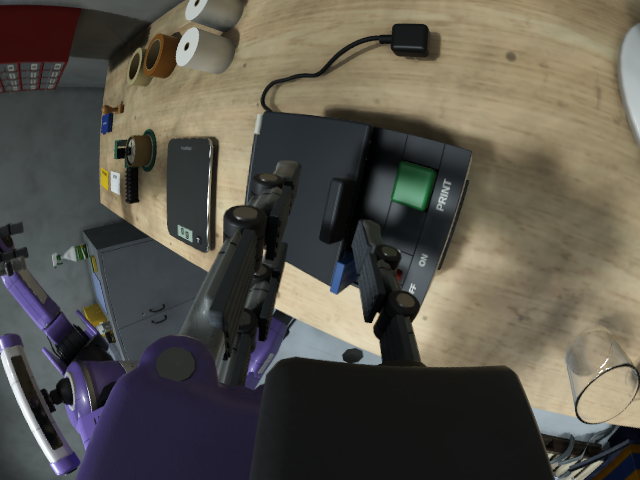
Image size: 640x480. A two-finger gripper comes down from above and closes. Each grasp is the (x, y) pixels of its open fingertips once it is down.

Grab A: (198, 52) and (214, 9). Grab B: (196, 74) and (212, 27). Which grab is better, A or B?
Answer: B

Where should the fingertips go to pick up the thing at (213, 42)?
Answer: [[192, 73], [210, 27]]

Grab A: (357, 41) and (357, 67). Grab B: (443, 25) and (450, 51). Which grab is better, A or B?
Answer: A

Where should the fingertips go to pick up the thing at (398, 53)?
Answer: [[368, 33], [371, 66]]

